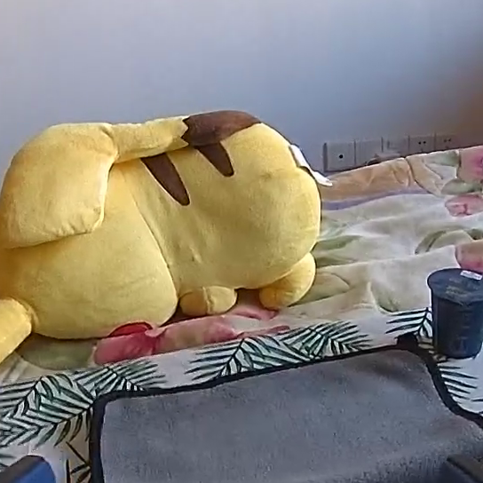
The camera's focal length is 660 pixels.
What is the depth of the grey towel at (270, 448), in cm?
49.7
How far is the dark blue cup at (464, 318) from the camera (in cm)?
61.4
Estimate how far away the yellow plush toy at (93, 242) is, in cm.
71.7
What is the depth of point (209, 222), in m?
0.708
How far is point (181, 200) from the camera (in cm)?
70.4
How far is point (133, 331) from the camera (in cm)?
69.9
